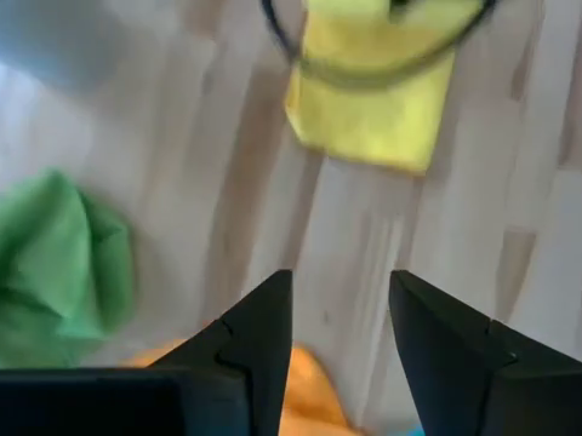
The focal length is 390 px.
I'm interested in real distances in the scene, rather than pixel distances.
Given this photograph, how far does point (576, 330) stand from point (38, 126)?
54.3cm

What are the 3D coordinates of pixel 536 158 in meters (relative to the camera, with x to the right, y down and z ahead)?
(0.238, -0.058, 0.366)

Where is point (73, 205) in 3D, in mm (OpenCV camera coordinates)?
(-185, -11, 343)

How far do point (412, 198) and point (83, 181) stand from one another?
1.025 ft

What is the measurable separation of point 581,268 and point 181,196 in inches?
15.04

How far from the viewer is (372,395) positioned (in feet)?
1.130

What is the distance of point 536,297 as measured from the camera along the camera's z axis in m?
0.349

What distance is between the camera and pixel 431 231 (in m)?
0.361

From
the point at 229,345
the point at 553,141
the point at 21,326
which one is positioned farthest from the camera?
the point at 553,141

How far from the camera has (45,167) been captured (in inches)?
15.11

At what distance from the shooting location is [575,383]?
41mm

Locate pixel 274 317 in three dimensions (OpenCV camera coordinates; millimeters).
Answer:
(-3, 19, 76)

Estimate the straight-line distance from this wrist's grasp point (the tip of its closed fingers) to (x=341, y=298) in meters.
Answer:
0.256

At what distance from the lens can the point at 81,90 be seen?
0.393m

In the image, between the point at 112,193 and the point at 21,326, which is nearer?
the point at 21,326

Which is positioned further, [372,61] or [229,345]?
[372,61]

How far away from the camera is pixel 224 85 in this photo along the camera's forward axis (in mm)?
388

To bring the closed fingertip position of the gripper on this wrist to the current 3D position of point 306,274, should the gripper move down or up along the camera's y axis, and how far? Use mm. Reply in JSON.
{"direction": "down", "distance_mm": 32}

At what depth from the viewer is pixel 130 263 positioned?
0.355m

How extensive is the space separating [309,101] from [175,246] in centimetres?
18.5

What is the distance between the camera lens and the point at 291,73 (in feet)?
1.267

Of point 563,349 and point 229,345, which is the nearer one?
point 229,345

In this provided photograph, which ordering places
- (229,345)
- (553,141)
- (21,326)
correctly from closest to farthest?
(229,345) < (21,326) < (553,141)

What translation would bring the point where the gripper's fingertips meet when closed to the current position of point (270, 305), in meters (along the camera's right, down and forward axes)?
(-0.020, -0.002, -0.027)

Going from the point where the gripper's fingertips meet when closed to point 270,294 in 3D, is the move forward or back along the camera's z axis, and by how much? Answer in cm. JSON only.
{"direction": "back", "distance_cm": 2.2}

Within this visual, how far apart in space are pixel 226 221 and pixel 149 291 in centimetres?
9.4

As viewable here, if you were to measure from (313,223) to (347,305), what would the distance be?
3.22 inches
